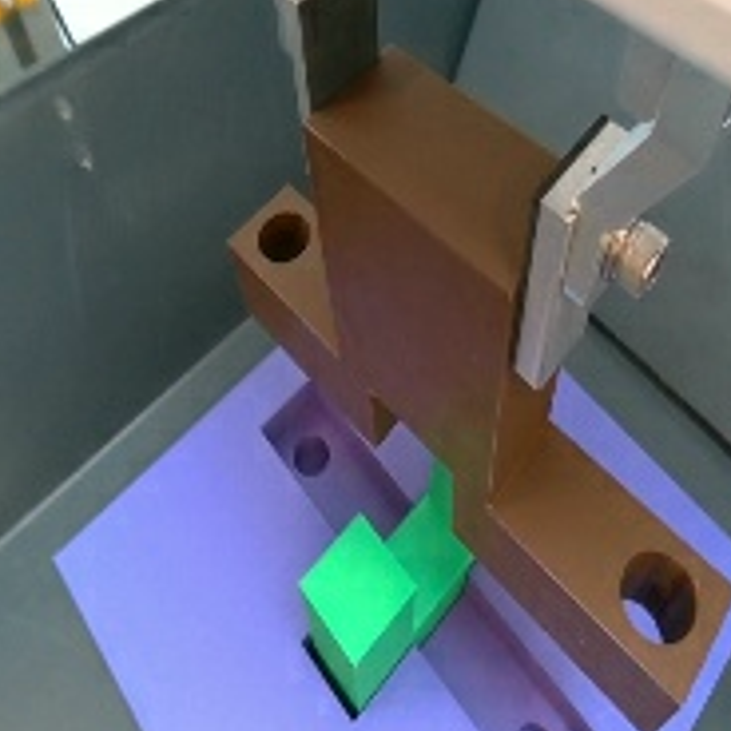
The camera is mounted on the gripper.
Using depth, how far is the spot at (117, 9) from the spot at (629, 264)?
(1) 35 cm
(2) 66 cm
1
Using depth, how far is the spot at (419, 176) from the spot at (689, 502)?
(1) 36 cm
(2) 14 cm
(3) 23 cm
3
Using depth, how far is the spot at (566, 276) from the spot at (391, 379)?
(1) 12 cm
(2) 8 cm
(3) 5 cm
2
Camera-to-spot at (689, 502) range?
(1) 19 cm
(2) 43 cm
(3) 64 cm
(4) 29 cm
4
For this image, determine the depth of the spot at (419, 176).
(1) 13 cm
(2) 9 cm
1
